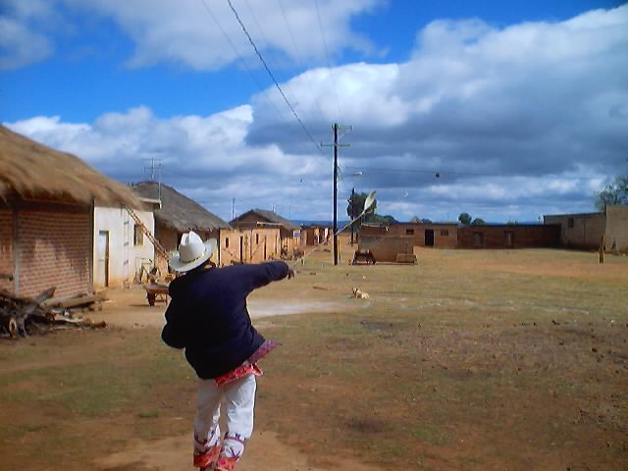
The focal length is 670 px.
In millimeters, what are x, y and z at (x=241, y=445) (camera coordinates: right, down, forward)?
(-467, 1364, 4312)

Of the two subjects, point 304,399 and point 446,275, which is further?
point 446,275

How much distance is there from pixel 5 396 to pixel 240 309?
4327 mm

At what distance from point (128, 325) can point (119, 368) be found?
4.39 m

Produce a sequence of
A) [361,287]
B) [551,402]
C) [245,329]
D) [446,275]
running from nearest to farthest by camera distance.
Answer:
[245,329]
[551,402]
[361,287]
[446,275]

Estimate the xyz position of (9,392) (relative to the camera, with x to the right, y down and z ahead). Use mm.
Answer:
(-3479, 1787, 7598)

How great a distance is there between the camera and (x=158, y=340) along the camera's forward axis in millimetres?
11250

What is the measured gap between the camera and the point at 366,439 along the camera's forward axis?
19.6ft

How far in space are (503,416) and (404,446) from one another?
1.51 metres

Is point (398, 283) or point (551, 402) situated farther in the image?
point (398, 283)

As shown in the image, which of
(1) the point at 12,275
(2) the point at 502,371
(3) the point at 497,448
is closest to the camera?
(3) the point at 497,448

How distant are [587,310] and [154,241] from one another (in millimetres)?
15261

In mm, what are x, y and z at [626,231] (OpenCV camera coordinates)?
(25557, -361, 54406)

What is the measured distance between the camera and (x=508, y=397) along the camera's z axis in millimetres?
7457

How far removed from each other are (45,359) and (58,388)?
1961 mm

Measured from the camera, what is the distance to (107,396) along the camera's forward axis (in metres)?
7.39

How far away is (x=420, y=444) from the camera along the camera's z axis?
19.1ft

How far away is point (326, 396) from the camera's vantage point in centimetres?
746

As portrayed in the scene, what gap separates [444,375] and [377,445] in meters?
3.03

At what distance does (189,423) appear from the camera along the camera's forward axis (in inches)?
252

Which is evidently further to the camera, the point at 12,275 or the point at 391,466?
the point at 12,275

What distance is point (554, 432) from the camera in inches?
245

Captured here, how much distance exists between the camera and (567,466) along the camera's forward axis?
5.36 metres
